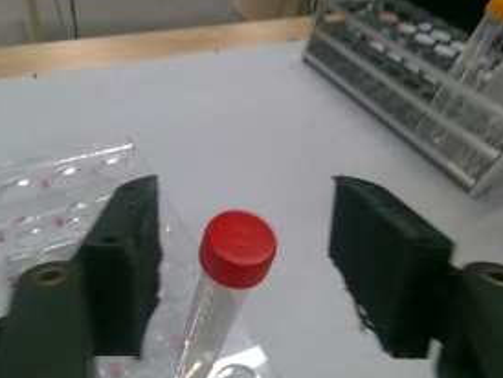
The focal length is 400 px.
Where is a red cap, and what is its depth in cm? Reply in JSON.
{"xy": [239, 239], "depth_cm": 11.1}
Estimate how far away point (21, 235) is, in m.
0.170
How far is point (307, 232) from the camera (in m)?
0.287
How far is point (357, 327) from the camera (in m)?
0.238
